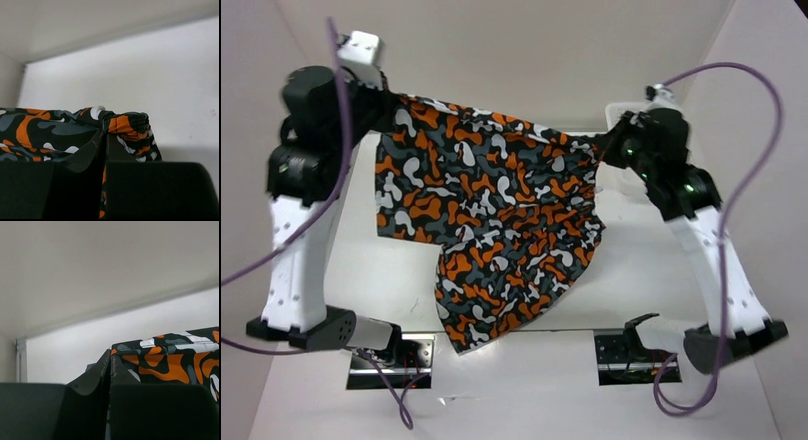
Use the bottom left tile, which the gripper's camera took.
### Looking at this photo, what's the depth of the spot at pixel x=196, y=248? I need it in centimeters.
Looks like 61.4 cm.

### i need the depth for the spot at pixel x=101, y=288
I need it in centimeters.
The spot at pixel x=101, y=288 sits about 65.4 cm away.

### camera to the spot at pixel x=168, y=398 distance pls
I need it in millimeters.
It's roughly 32 mm from the lens.

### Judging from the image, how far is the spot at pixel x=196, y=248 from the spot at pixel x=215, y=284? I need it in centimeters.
I get 26.6 cm.

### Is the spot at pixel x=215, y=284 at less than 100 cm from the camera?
yes

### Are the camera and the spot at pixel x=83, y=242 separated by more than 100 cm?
no

